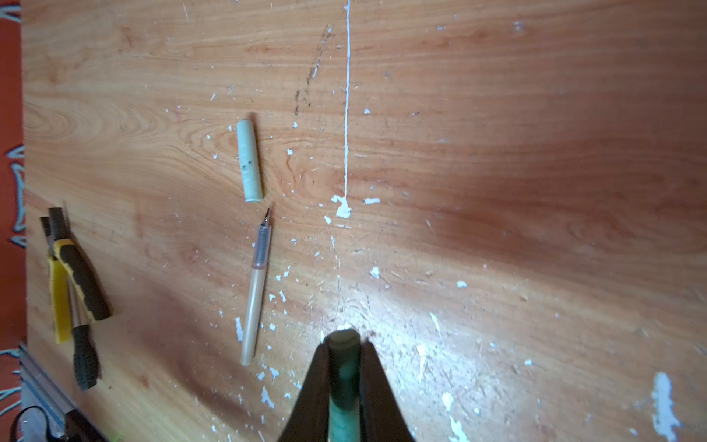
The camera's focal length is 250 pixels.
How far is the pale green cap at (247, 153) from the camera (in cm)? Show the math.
Actual size: about 5.9 cm
Edge pixels: (243, 119), (254, 201)
Size in pixels = sqrt((254 - 243)^2 + (201 - 119)^2) = 83 px
Distance = focal length * actual size / size in pixels = 250 * 5.9 / 83 = 17.8 cm
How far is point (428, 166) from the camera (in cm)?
14.4
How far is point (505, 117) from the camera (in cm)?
12.7
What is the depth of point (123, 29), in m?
0.263
